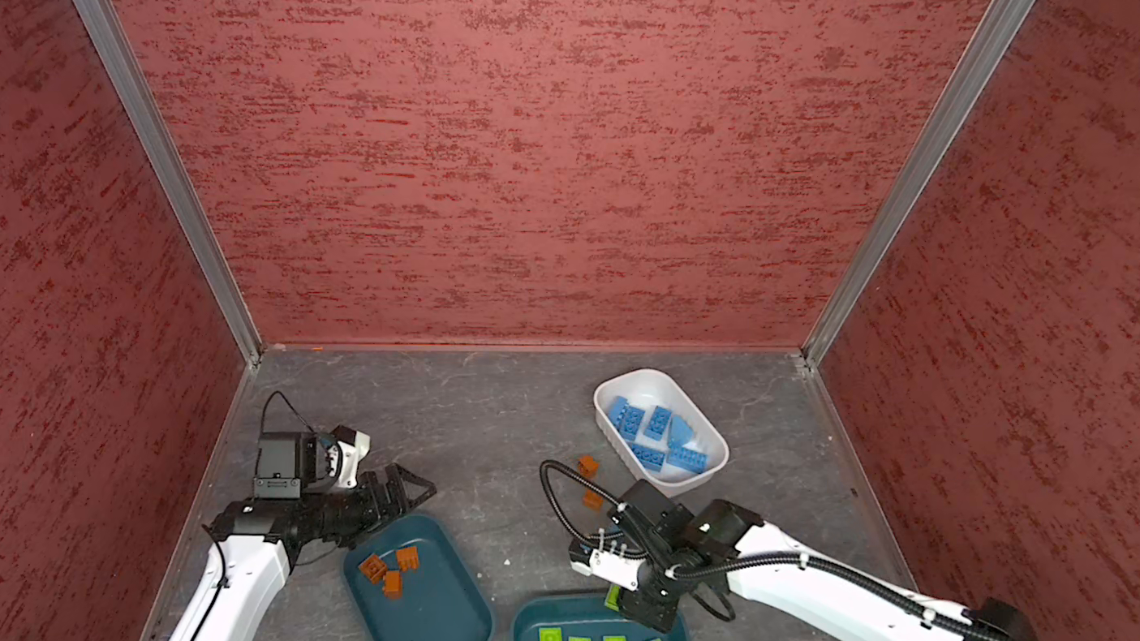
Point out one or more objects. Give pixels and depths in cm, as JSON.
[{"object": "blue slope brick", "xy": [679, 432], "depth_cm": 109.8}, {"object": "blue long brick", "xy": [656, 426], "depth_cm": 109.8}, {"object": "orange small brick", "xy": [376, 570], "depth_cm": 90.4}, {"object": "blue long brick", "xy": [627, 418], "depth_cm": 110.6}]
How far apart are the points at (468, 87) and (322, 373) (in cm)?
62.3
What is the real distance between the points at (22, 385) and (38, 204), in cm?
21.9
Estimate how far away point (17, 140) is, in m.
0.675
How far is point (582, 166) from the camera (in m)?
0.960
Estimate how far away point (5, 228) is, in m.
0.656
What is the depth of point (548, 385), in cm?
119.7
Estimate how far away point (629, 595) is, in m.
0.722
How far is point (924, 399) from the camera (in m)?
0.962
